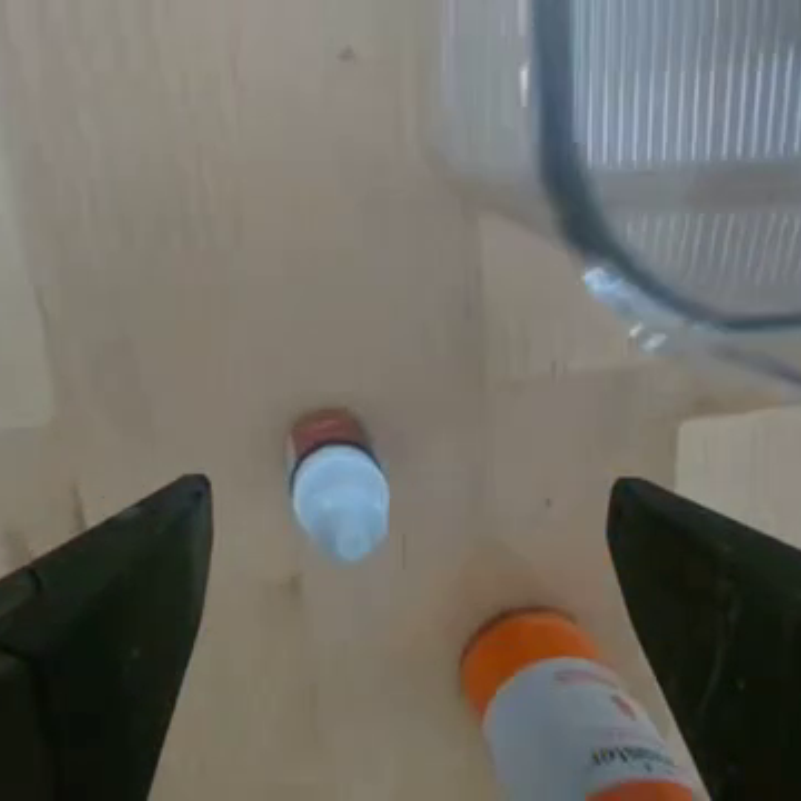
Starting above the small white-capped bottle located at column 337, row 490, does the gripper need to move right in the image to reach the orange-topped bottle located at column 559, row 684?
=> yes
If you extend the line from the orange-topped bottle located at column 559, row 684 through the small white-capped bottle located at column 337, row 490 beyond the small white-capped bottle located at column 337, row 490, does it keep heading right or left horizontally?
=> left
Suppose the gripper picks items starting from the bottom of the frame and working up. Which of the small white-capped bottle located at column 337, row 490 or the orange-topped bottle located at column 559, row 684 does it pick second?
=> the small white-capped bottle
